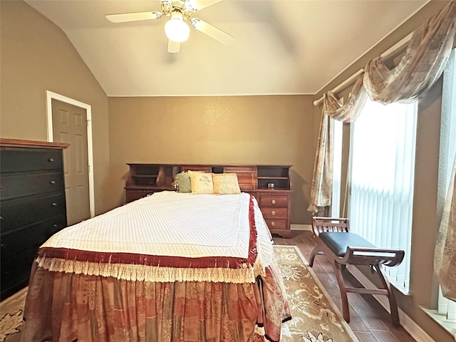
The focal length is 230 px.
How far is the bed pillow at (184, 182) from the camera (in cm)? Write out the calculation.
Edge pixels: (183, 172), (183, 193)
True span ≈ 30.9 cm
Span in pixels = 193 − 172 = 21 px
Depth = focal length × true span ÷ span in pixels = 230 × 30.9 ÷ 21 = 338.4 cm
